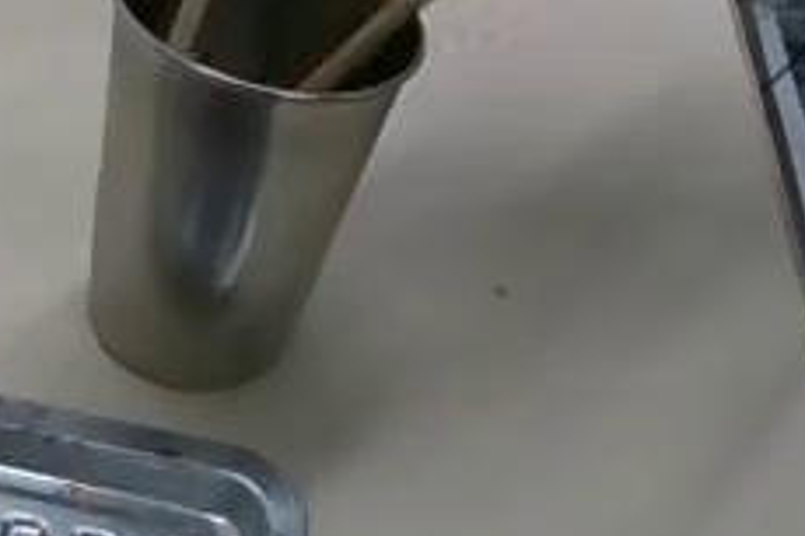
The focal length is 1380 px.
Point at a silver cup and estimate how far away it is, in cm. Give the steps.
Position in the image: (232, 169)
Opposite edges: (103, 148), (361, 168)
Size in pixels = √((361 - 103)² + (168 - 148)²) = 259 px
Real size ≈ 5.2 cm
Distance from the camera = focal length × real size / size in pixels = 1380 × 5.2 / 259 = 27.7 cm
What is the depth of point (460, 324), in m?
0.32
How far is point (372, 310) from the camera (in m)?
0.32
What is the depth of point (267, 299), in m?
0.28
